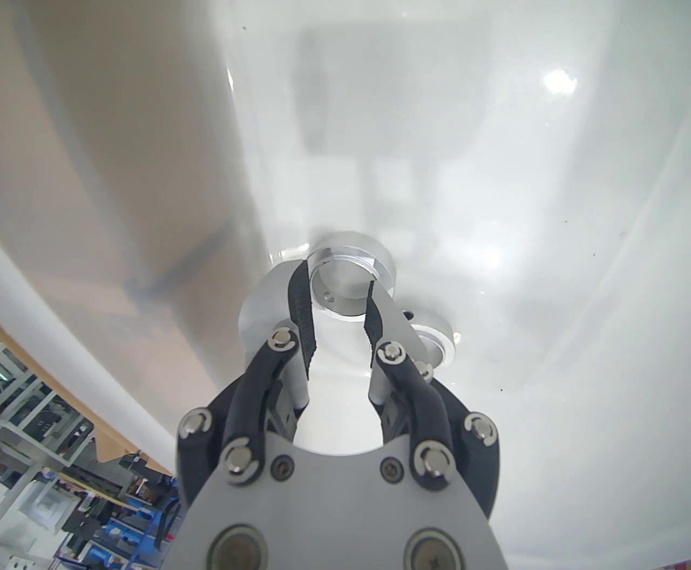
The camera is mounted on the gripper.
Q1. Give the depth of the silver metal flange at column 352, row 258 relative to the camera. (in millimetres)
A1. 127 millimetres

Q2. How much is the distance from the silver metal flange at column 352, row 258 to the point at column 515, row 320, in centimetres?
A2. 9.7 centimetres

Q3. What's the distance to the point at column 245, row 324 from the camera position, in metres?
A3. 0.097 metres

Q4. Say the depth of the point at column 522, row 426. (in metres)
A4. 0.198 metres

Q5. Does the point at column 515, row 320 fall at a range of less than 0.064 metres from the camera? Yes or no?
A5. no

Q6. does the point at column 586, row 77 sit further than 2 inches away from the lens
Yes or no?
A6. yes

